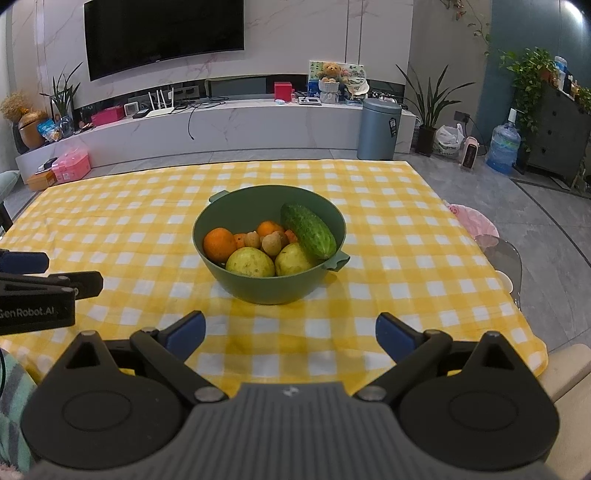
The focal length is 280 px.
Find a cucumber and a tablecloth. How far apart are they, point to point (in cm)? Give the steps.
Cucumber: pixel (308, 230), depth ≈ 32.0 cm
Tablecloth: pixel (406, 236), depth ≈ 46.3 cm
Difference in the image plane ≈ 18.5 cm
Depth difference = 46.3 − 32.0 = 14.3 cm
Total distance = √(difference in the image plane² + depth difference²) = √(18.5² + 14.3²) = 23.4 cm
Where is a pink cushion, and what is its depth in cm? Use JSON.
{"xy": [476, 225], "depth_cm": 84.9}
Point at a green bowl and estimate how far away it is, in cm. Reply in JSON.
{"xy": [266, 288], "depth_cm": 29.5}
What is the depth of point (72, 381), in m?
0.048
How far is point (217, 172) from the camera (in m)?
0.632
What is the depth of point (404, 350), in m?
0.101
